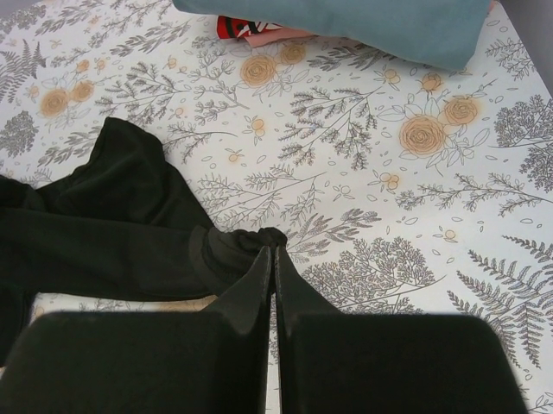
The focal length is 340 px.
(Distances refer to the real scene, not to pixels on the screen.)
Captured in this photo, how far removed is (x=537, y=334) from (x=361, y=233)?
0.481ft

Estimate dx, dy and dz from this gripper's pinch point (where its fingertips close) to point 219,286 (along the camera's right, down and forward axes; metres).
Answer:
(-0.045, 0.043, 0.126)

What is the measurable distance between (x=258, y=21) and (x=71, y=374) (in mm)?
343

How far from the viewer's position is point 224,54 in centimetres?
37.7

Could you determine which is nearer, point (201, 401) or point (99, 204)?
point (201, 401)

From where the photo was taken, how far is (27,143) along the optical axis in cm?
40.8

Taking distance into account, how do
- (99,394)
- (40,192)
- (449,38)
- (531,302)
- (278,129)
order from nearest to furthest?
(99,394), (531,302), (449,38), (278,129), (40,192)

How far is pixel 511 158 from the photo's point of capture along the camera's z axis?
28.3cm

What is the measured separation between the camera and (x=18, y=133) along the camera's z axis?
1.363 feet

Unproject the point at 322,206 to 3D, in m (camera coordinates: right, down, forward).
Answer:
(0.042, -0.004, 0.308)

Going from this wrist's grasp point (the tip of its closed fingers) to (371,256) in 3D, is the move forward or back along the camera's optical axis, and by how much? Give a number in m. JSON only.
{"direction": "forward", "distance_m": 0.138}

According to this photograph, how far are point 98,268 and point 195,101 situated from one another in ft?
0.650

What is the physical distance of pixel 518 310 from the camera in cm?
25.4

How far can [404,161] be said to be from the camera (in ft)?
0.992

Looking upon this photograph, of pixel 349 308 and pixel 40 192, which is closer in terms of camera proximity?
pixel 349 308

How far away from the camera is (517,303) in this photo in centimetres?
25.5

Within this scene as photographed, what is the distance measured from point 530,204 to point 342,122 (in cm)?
17.1

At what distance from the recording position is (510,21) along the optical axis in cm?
31.6

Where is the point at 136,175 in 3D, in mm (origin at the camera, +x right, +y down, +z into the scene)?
(-139, -35, 334)

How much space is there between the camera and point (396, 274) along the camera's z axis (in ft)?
0.917

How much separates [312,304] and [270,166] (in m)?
0.254

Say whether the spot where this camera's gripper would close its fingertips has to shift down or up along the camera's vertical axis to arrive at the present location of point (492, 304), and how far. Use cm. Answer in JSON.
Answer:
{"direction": "down", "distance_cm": 5.3}

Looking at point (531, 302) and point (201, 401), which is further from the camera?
point (531, 302)

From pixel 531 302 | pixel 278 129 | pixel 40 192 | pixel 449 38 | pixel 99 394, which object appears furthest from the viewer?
pixel 40 192

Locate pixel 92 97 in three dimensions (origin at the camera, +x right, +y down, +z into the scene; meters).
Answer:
(-0.222, -0.137, 0.405)

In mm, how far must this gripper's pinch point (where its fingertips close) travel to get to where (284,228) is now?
161

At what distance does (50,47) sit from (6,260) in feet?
0.939
